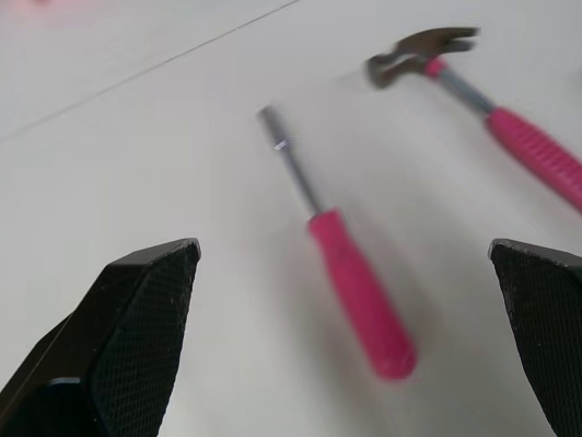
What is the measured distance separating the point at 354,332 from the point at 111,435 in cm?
14.8

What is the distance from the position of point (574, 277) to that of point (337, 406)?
13.7 centimetres

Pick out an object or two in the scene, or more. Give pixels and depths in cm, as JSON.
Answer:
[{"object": "screwdriver", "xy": [350, 280], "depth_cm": 19.4}]

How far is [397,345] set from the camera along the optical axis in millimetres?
176

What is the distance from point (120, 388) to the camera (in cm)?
6.3

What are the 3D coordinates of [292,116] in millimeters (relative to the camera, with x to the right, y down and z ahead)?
(1, -64, 268)

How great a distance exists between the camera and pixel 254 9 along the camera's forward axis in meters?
0.332

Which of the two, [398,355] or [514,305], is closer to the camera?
[514,305]

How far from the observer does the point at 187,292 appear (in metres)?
0.095

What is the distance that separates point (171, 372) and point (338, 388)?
0.121m

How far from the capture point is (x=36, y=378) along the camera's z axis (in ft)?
0.186

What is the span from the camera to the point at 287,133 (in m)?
0.262

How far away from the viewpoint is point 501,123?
230mm

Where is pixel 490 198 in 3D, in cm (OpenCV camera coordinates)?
(10.7, -1.1, 22.3)

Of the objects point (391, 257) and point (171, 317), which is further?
point (391, 257)

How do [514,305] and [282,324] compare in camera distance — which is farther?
[282,324]

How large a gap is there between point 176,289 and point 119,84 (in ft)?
0.887

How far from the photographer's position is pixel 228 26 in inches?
12.85
